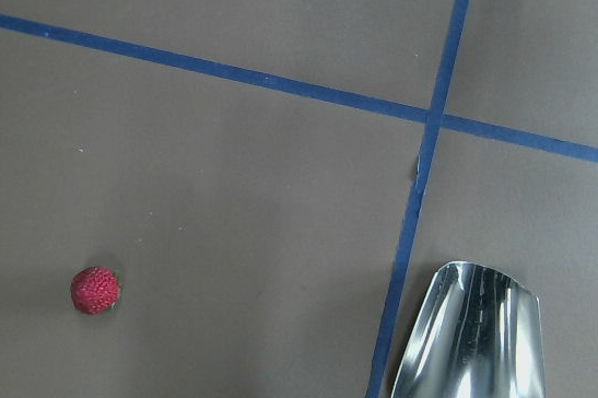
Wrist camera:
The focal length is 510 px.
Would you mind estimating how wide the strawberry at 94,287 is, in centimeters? 3.0 centimeters
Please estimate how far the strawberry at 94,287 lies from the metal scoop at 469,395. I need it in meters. 0.257 meters
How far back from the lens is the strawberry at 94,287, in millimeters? 334 millimeters
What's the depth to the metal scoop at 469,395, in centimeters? 33.2 centimeters
